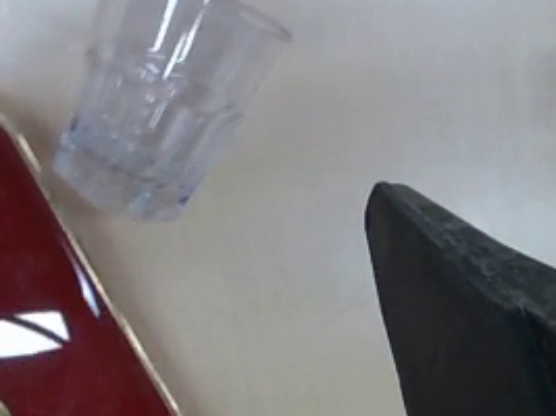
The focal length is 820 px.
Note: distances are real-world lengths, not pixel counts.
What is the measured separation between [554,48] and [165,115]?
147mm

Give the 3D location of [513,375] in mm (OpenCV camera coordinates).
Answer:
(23, 16, 87)

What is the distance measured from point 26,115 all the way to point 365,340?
0.152 metres

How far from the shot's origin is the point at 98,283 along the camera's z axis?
0.290 metres

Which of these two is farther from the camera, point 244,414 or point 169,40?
point 244,414

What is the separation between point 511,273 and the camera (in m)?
0.102

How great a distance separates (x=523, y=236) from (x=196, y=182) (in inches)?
5.00

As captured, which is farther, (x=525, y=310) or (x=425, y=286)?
(x=425, y=286)

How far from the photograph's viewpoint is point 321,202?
0.305 m

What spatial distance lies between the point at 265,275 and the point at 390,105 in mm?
78

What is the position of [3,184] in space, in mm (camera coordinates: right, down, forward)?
(-96, -8, 278)

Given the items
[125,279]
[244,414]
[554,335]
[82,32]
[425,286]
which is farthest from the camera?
[244,414]

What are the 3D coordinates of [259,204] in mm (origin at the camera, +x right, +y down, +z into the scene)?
(-7, -2, 301)

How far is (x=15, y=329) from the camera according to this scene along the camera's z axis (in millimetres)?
292

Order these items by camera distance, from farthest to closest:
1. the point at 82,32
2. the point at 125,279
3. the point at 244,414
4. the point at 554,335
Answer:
the point at 244,414 > the point at 125,279 > the point at 82,32 > the point at 554,335

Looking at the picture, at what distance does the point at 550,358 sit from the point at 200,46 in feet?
0.733

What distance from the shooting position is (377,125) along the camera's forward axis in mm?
302

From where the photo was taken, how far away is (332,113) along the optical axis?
11.74 inches

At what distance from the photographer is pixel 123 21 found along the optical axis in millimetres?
277

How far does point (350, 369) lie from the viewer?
0.322 m

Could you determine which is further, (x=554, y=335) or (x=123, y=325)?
(x=123, y=325)

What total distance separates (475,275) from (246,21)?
0.661 ft

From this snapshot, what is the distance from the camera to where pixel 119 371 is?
0.993 ft
